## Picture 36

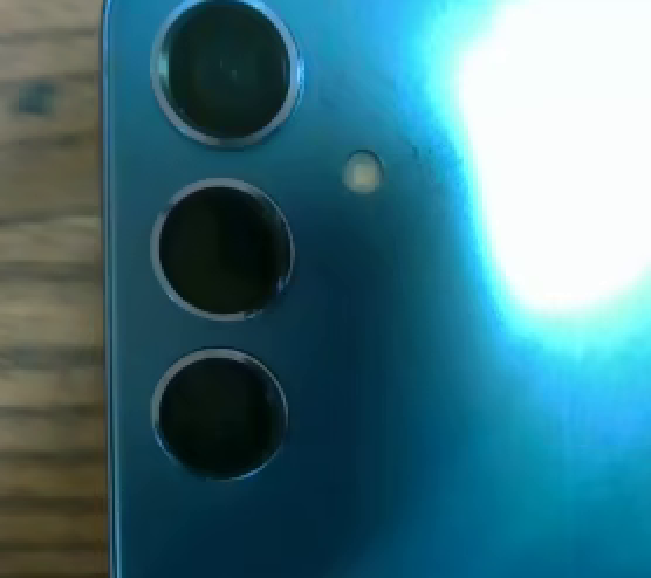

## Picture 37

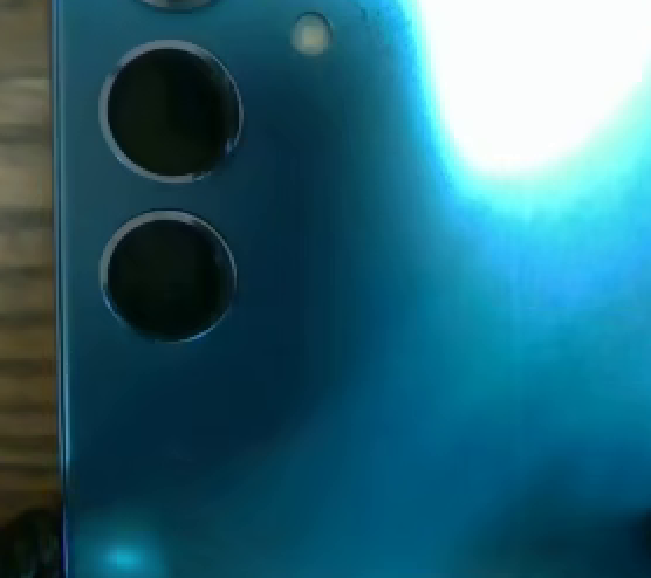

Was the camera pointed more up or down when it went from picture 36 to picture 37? down
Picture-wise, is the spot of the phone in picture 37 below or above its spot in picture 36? above
